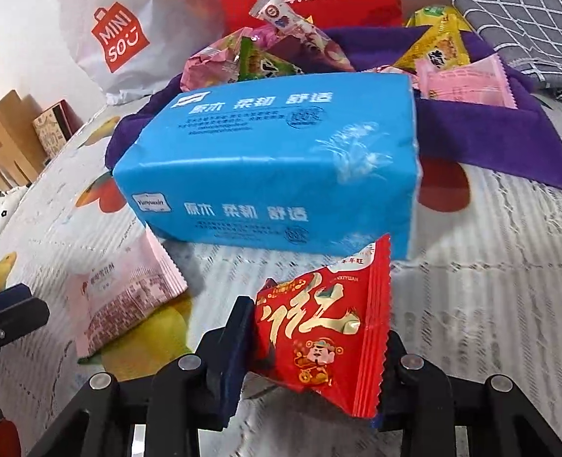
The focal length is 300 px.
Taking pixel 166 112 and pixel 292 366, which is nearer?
pixel 292 366

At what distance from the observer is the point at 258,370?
3.57 inches

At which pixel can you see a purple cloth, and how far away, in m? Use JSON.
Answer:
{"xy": [494, 139], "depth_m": 0.147}

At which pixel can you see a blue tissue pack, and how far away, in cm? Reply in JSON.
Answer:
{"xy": [267, 168], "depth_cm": 11.6}

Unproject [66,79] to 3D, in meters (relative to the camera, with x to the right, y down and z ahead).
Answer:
(-0.560, -0.376, 0.567)

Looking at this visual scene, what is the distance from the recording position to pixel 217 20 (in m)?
0.36

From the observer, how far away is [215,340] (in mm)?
91

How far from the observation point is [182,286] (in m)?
0.14

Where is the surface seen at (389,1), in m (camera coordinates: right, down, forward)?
(0.123, -0.271, 0.269)

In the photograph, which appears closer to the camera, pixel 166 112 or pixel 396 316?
pixel 396 316

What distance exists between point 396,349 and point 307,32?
258mm

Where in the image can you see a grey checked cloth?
(553,40)

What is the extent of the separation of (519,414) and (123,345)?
169 mm

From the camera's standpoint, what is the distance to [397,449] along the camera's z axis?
0.266ft

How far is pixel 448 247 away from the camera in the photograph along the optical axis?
0.13 meters

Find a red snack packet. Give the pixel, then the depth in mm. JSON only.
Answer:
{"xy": [326, 336], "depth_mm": 82}

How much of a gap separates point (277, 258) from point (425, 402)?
104 mm

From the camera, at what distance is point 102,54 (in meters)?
0.35

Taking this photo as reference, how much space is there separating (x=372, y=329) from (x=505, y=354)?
7.2 centimetres

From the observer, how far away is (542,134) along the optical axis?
0.13m

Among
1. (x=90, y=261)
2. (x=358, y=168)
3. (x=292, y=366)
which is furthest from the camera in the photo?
(x=90, y=261)
